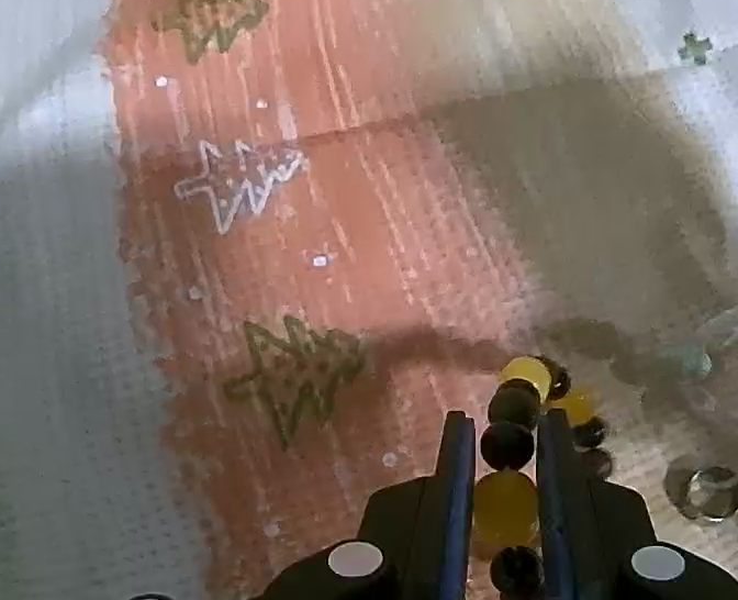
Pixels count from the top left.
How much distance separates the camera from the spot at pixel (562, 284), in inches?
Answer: 8.2
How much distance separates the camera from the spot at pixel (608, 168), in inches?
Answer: 8.9
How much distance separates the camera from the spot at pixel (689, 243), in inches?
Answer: 8.5
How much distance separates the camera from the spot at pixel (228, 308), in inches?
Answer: 7.9
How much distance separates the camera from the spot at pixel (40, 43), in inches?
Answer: 9.2
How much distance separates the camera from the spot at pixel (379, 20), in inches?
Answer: 9.6
